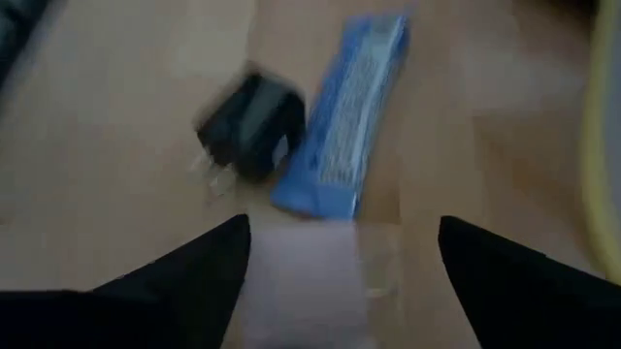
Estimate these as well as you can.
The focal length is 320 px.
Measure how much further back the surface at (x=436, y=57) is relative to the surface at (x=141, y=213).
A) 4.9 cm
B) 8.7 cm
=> A
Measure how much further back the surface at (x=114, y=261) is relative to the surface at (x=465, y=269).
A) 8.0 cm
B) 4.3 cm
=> B
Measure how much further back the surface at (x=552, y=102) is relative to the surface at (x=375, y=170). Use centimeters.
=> 2.5 cm
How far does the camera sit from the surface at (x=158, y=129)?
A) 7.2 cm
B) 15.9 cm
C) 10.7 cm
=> B
